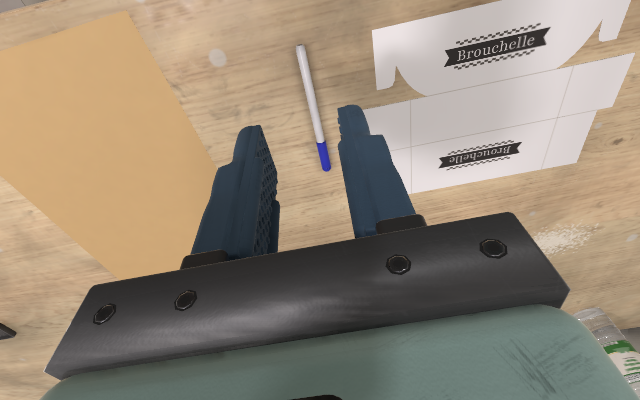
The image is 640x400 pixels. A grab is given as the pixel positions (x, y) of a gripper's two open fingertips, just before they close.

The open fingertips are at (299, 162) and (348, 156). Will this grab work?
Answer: No

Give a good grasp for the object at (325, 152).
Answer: [[299, 116], [330, 109]]

